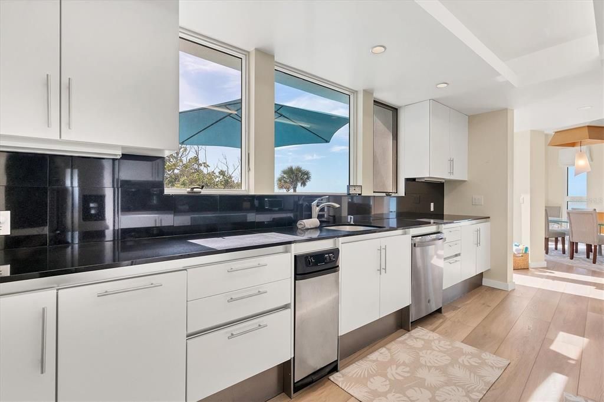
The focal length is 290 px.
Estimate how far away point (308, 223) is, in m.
2.40
